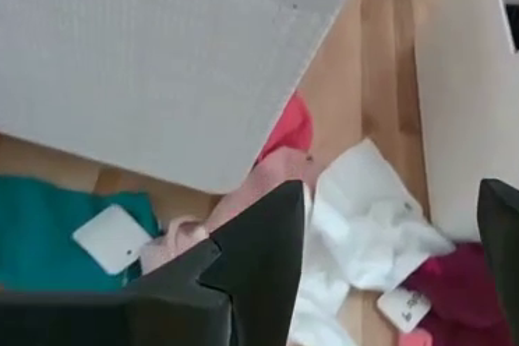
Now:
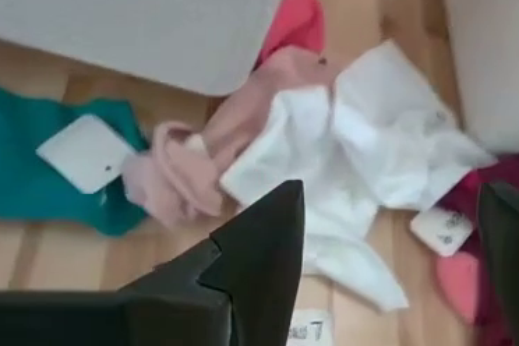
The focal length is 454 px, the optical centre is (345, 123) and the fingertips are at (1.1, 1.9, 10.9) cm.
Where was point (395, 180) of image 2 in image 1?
[364, 264]
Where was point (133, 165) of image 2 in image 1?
[149, 251]
